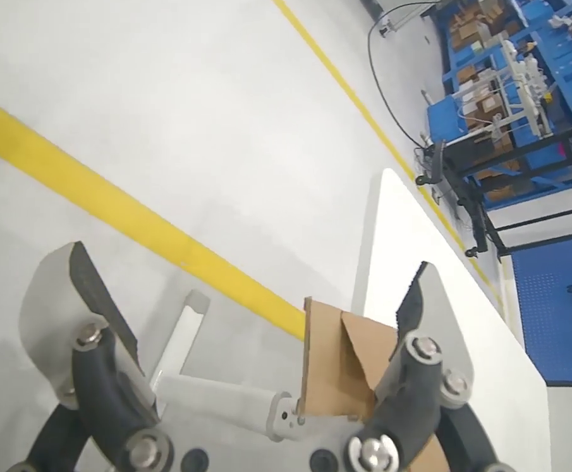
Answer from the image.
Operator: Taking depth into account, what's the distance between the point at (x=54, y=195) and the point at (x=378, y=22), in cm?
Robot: Just about 292.6 cm.
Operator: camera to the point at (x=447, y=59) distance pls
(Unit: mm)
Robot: Somewhere near 4385 mm.
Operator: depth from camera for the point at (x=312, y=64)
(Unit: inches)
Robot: Depth: 64.1 in.
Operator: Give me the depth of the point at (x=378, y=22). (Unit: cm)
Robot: I'd say 261.8 cm.
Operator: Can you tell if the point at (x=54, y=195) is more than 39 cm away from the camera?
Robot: Yes
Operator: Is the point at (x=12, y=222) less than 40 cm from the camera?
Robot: No
